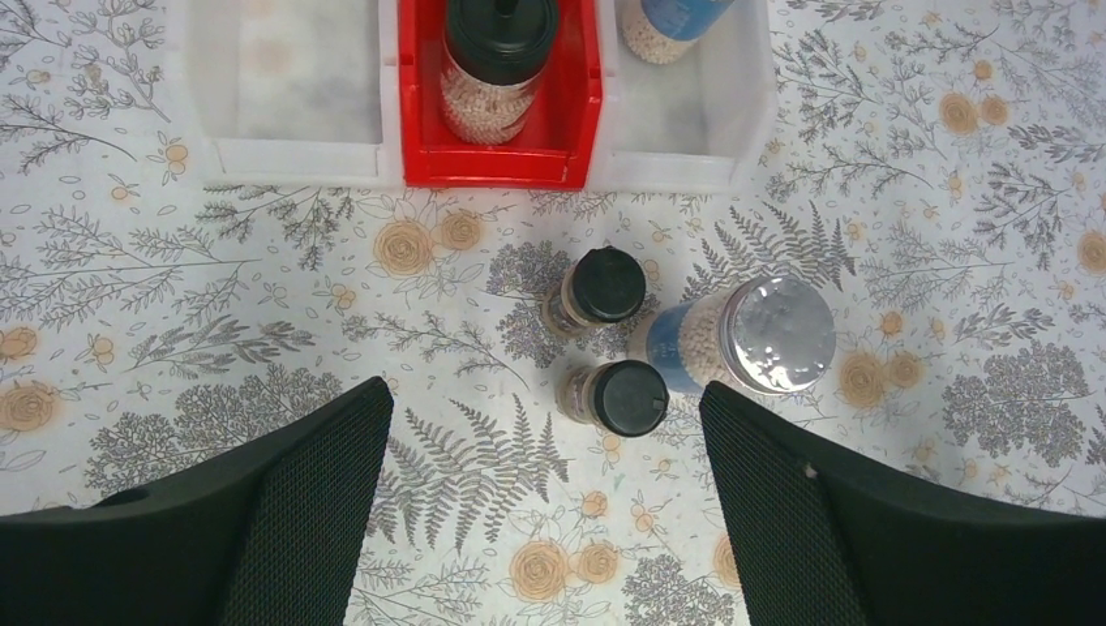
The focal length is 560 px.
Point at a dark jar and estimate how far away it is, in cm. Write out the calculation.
Pixel: (596, 299)
Opposite edges: (569, 270), (620, 321)
Apparent size = √((620 - 569)² + (321 - 270)²) = 72 px
Physical size ≈ 3.8 cm
Depth = focal length · physical size / apparent size = 560 · 3.8 / 72 = 29.6 cm
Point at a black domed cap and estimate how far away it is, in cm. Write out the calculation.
Pixel: (501, 31)
Opposite edges: (446, 42), (552, 42)
Apparent size = 552 - 446 = 106 px
Physical size ≈ 5.7 cm
Depth = focal length · physical size / apparent size = 560 · 5.7 / 106 = 30.1 cm
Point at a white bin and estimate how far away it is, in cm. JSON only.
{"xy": [689, 110], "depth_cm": 44.2}
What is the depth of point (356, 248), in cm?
38.0
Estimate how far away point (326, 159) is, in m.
0.34
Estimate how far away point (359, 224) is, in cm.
38.2
